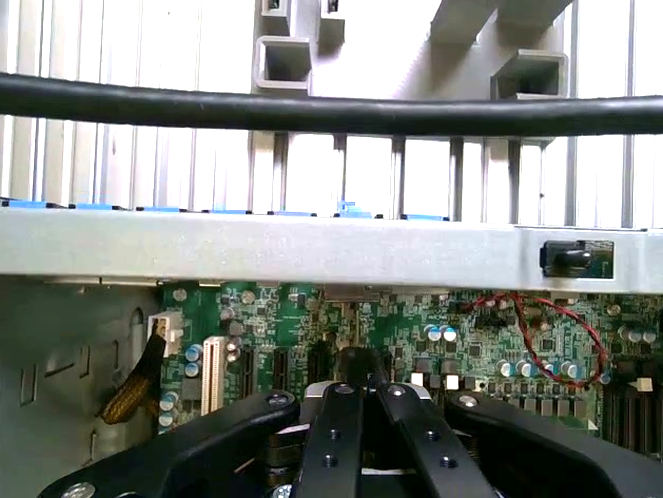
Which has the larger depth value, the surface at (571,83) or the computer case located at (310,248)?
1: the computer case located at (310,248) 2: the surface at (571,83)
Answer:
2: the surface at (571,83)
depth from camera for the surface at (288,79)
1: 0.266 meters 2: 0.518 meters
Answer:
1: 0.266 meters
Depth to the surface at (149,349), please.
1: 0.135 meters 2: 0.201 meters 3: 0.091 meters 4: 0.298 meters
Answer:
2: 0.201 meters
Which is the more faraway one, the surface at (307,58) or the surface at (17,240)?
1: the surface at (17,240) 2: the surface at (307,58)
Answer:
2: the surface at (307,58)
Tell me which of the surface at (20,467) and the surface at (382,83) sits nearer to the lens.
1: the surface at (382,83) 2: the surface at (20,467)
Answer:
2: the surface at (20,467)
